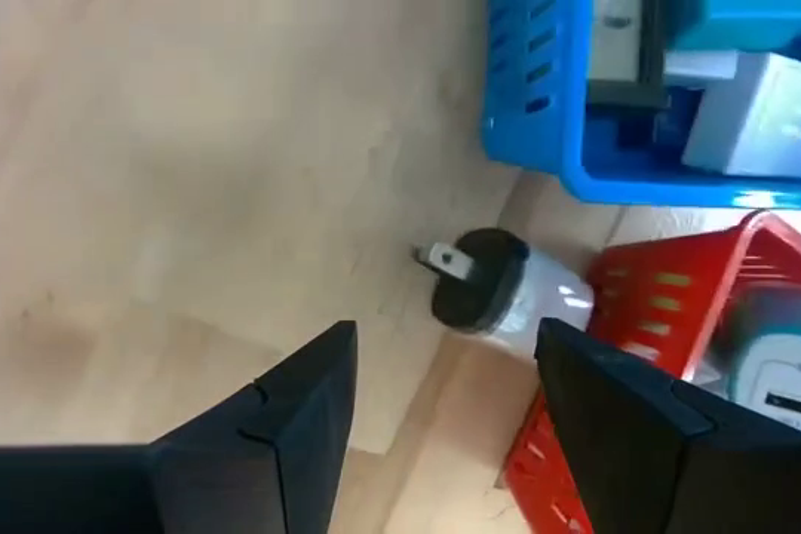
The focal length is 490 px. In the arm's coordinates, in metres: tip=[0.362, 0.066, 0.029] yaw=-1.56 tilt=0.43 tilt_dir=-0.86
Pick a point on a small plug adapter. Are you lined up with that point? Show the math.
Small plug adapter: pixel (496, 291)
Going straight down, the gripper lands at: (402, 312)
Offset right in the picture ≈ 0.018 m
Offset up in the picture ≈ 0.009 m
Picture right, in the arm's axes = (cos(yaw), sin(yaw)) = (cos(-1.56), sin(-1.56)) = (0.011, -1.000)
Picture up, in the arm's axes = (-sin(yaw), cos(yaw)) = (1.000, 0.011)
Move = offset right * picture right + offset up * picture up = 0.018 * (0.011, -1.000) + 0.009 * (1.000, 0.011) = (0.009, -0.018) m
Goal = tip + move = (0.362, 0.066) + (0.009, -0.018) = (0.371, 0.048) m
Length of the move = sqrt(0.009^2 + (-0.018)^2) = 0.02012 m
Lined up (within 0.02 m)? 0.02012 >= 0.02, so no
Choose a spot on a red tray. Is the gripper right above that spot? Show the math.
Red tray: pixel (637, 321)
Going straight down, the gripper lands at: (402, 312)
Offset right in the picture ≈ 0.062 m
Offset up in the picture ≈ -0.001 m
Picture right, in the arm's axes = (cos(yaw), sin(yaw)) = (cos(-1.56), sin(-1.56)) = (0.011, -1.000)
Picture up, in the arm's axes = (-sin(yaw), cos(yaw)) = (1.000, 0.011)
Move = offset right * picture right + offset up * picture up = 0.062 * (0.011, -1.000) + (-0.001) * (1.000, 0.011) = (0.000, -0.062) m
Goal = tip + move = (0.362, 0.066) + (0.000, -0.062) = (0.362, 0.004) m
Length of the move = sqrt(0.000^2 + (-0.062)^2) = 0.062 m
Lined up (within 0.02 m)? 0.062 >= 0.02, so no
